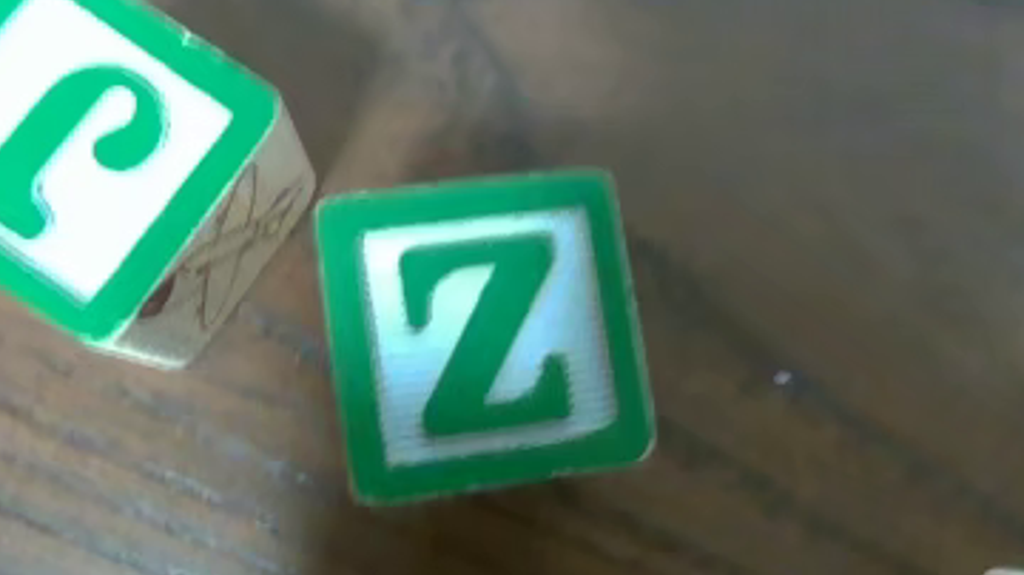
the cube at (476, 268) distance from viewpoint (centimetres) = 9
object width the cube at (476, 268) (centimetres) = 3
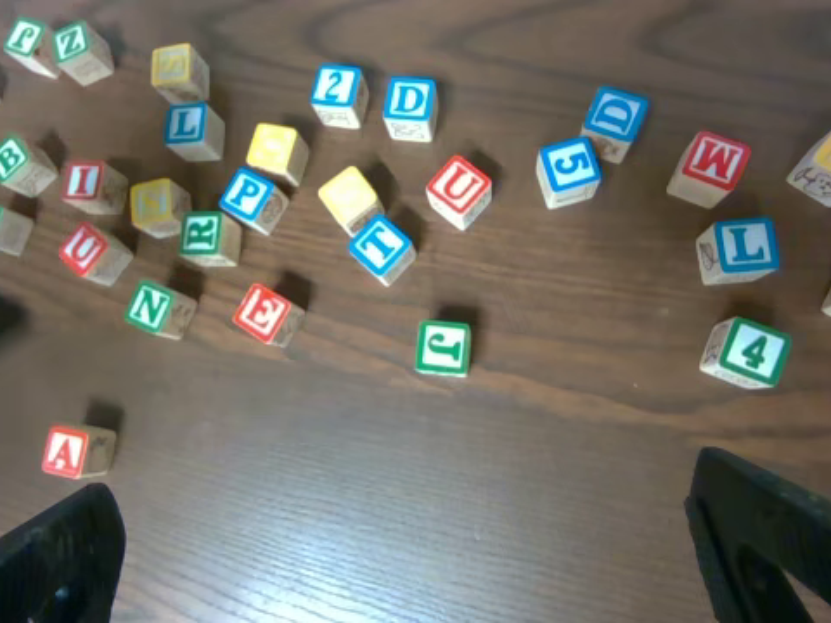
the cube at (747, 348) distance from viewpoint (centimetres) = 30
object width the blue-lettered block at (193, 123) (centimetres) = 4
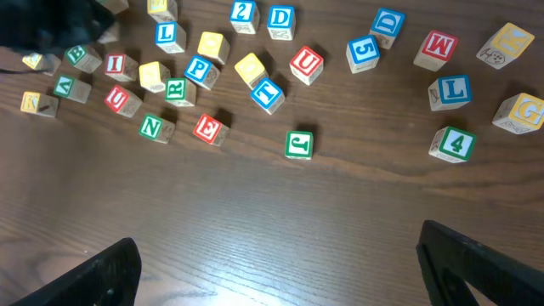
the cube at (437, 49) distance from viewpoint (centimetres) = 30
